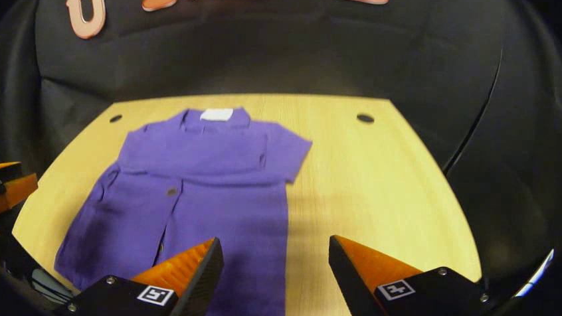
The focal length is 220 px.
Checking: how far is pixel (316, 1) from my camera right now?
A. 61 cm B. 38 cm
B
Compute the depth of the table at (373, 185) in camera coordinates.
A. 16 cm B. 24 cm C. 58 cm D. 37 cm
D
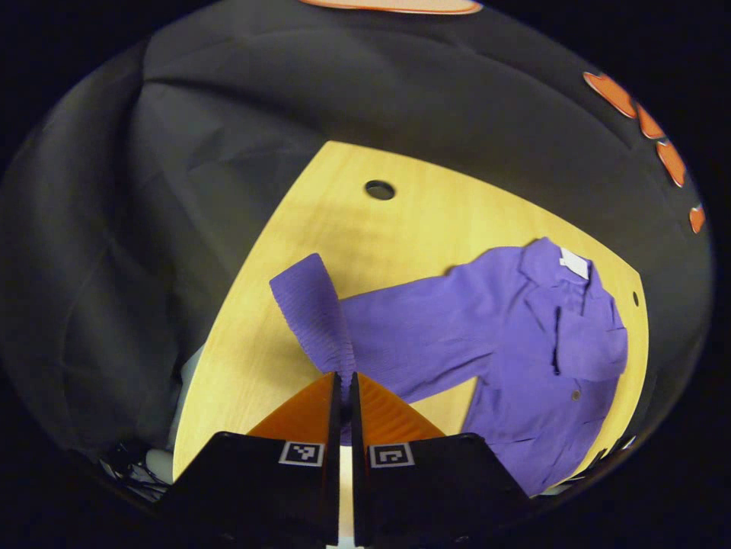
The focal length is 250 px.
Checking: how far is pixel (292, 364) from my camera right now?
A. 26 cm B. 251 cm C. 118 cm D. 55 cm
A
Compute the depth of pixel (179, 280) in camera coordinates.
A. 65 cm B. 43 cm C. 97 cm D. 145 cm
A
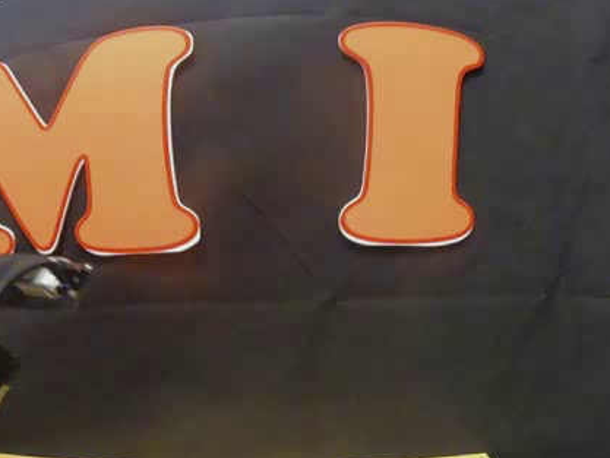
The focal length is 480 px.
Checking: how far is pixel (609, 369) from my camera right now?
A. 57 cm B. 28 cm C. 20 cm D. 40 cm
A
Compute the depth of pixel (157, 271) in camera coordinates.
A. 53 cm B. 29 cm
A
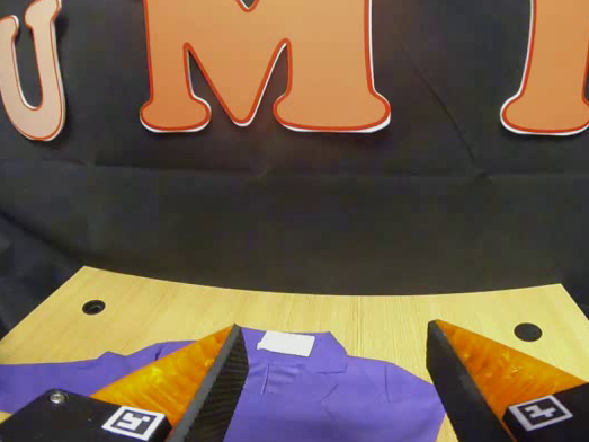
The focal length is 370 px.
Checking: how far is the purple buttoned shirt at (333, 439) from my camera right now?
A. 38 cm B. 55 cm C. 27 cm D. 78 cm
A
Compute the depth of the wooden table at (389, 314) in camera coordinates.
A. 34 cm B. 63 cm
B
